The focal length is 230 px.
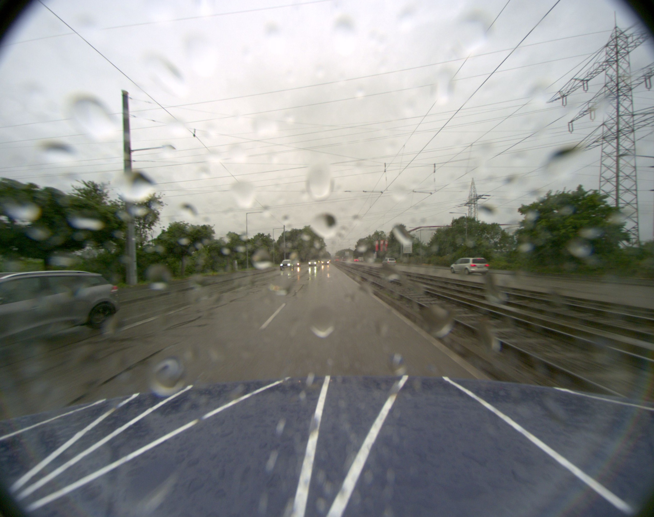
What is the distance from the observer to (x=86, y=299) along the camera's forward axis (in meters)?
5.36

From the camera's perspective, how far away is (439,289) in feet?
40.2

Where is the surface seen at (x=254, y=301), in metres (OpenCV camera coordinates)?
(-3.06, 1.66, 9.49)

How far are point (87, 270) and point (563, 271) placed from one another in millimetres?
37992

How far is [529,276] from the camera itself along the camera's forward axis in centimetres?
2093

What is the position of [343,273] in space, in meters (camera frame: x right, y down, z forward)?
(1.58, 1.34, 24.46)

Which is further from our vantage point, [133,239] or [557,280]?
[557,280]

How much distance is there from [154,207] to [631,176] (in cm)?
5541

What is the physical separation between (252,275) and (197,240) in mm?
7288

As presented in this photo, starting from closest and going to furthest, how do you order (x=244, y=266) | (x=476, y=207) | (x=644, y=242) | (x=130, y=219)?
(x=130, y=219) < (x=644, y=242) < (x=244, y=266) < (x=476, y=207)

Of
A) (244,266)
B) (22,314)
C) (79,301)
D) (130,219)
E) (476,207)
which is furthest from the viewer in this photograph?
(476,207)

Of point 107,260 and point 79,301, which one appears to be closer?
point 79,301

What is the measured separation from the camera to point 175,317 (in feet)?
23.4

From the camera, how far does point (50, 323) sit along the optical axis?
462 centimetres

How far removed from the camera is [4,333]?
12.9 feet

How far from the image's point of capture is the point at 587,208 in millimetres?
19789

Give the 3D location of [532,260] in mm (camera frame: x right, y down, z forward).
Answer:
(21899, -23, 24685)

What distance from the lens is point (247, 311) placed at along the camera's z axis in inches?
301

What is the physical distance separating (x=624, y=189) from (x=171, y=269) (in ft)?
182

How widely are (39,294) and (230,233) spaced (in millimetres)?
25299

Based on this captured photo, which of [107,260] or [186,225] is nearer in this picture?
[107,260]

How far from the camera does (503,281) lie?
16.4m

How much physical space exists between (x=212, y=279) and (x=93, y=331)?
14.7 metres
